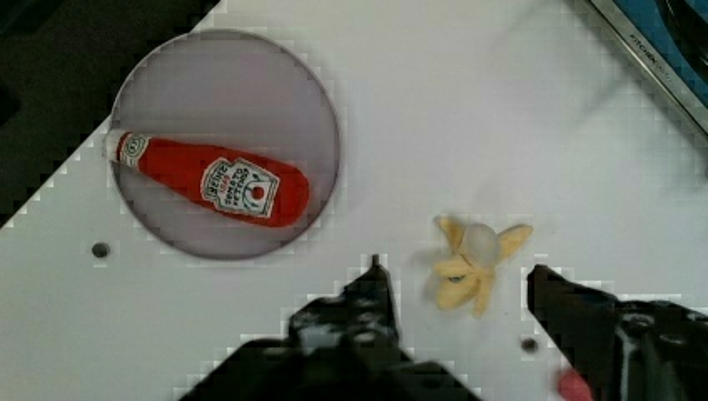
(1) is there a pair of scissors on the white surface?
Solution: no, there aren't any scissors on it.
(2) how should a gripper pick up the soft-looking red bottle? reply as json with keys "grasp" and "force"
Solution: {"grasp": "close the fingers across the middle of its body, from either long side", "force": "gentle"}
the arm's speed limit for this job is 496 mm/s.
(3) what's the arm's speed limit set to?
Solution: 496 mm/s
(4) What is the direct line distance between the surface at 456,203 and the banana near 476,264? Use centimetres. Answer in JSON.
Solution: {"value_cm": 7.3}
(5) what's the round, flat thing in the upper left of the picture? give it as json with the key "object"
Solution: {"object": "grey plate"}
